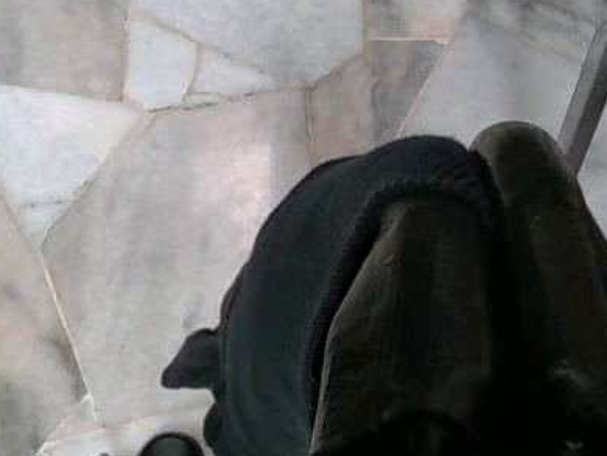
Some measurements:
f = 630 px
Judge whether the spot at pixel 3,83 lies more than 29 cm away from the camera. Answer yes or no.
Yes.
What distance is the spot at pixel 63,171 from the camera at in centimetres?
Approximately 69.5 cm.
Estimate depth: the spot at pixel 422,53. [centimetres]
Looks like 73.5 cm.
